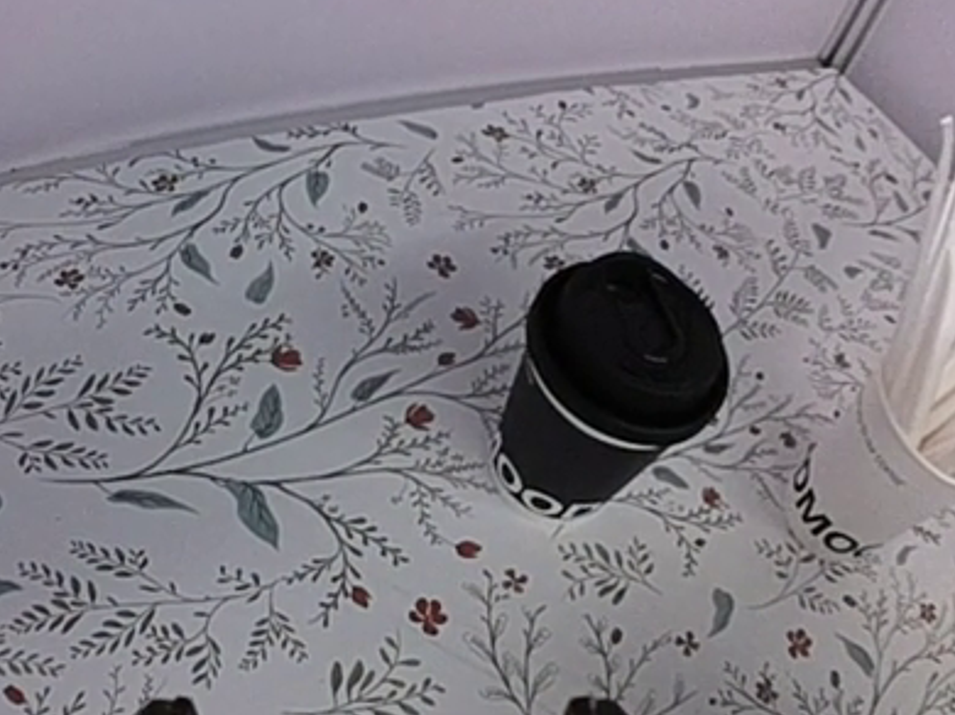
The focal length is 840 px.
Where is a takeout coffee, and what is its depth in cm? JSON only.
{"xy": [613, 383], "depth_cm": 30.3}
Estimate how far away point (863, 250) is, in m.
0.592
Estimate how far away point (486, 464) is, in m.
0.408
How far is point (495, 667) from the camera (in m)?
0.342
